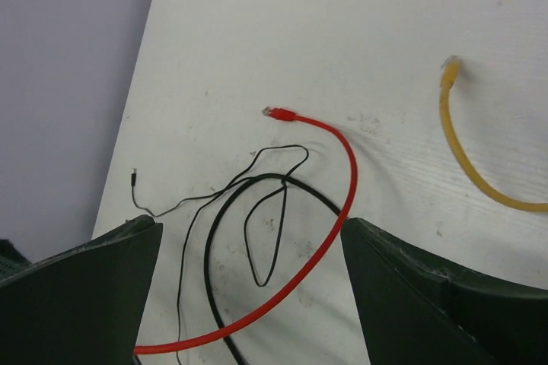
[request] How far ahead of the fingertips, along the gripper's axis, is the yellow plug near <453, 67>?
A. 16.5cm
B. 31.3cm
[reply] A
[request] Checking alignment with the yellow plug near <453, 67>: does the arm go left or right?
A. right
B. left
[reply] A
